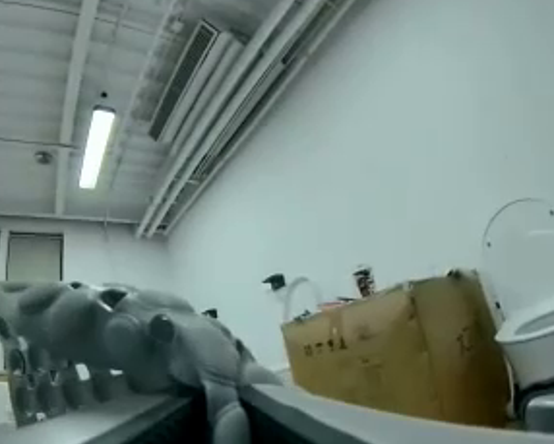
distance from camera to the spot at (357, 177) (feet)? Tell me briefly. Maybe 6.5 ft.
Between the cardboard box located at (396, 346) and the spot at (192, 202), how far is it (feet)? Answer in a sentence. I get 11.0 ft.
